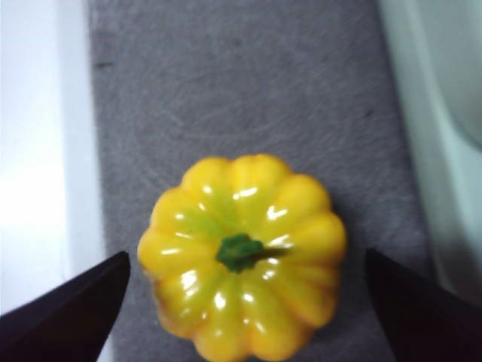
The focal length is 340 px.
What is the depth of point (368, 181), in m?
0.170
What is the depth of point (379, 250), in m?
0.165
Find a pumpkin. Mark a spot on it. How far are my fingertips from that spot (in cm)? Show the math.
Where the fingertips would meet: at (249, 261), depth ≈ 12.3 cm
Pumpkin: at (241, 253), depth ≈ 10.8 cm
Ahead = object depth − fingertip depth = 10.8 − 12.3 = -1.5 cm
Right of the fingertips ≈ -0.3 cm
Down from the fingertips ≈ -0.6 cm
Total distance = √(ahead² + right² + down²) = √((-1.5)² + (-0.3)² + (-0.6)²) = 1.6 cm
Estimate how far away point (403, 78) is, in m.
0.139
